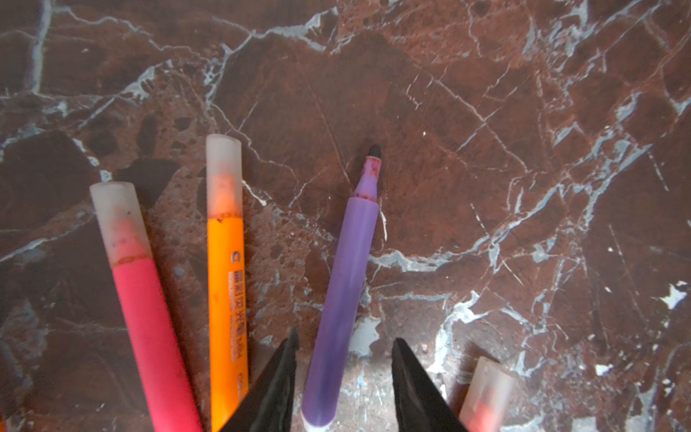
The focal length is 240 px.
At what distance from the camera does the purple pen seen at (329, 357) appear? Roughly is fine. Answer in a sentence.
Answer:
The camera is separated from the purple pen seen at (329, 357) by 11 cm.
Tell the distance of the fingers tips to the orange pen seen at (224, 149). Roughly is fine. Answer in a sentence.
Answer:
The Euclidean distance from the gripper fingertips to the orange pen seen at (224, 149) is 10 cm.
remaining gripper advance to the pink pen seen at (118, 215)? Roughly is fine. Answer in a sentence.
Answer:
To be level with the pink pen seen at (118, 215), the gripper must still advance 4 cm.
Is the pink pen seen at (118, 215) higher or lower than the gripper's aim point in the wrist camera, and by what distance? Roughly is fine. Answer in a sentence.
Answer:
The gripper-frame vertical offset from the gripper line to the pink pen seen at (118, 215) comes out to 4 cm up.
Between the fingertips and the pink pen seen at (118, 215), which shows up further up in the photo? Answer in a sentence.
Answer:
The pink pen seen at (118, 215) is further up in the photo.
